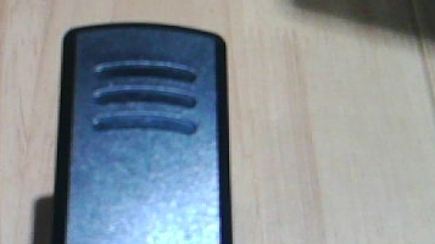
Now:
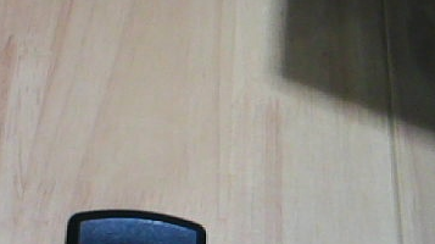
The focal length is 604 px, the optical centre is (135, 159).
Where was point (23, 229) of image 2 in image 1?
[32, 183]
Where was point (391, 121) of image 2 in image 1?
[420, 41]
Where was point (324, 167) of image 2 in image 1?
[353, 93]
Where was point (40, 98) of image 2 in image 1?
[38, 48]
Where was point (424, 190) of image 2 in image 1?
out of view
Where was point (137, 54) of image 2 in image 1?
out of view
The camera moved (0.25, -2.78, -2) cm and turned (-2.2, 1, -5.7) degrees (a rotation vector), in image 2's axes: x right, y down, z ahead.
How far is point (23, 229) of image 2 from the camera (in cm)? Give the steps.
In image 1: (32, 183)
Lens distortion: small
Without the rotation = (32, 183) rotated by (2.2, -1, 5.7) degrees = (20, 149)
Disparity in y = 149 - 229 = -80 px
Pixels from centre = 149 - 159 = -10 px
Depth = (focal length * move down - pixels from centre * move ahead) / disparity = (604 * (-2.78) - (-10) * (-2)) / (-80) = (-1679.12 - 20) / (-80) = -1699.12 / (-80) = 21.2 cm
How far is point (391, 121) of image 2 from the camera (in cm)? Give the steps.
In image 1: (420, 41)
Lens distortion: small
Without the rotation = (420, 41) rotated by (2.2, -1, 5.7) degrees = (421, 46)
Disparity in y = 46 - 121 = -75 px
Pixels from centre = 46 - 159 = -113 px
Depth = (focal length * move down - pixels from centre * move ahead) / disparity = (604 * (-2.78) - (-113) * (-2)) / (-75) = (-1679.12 - 226) / (-75) = -1905.12 / (-75) = 25.4 cm
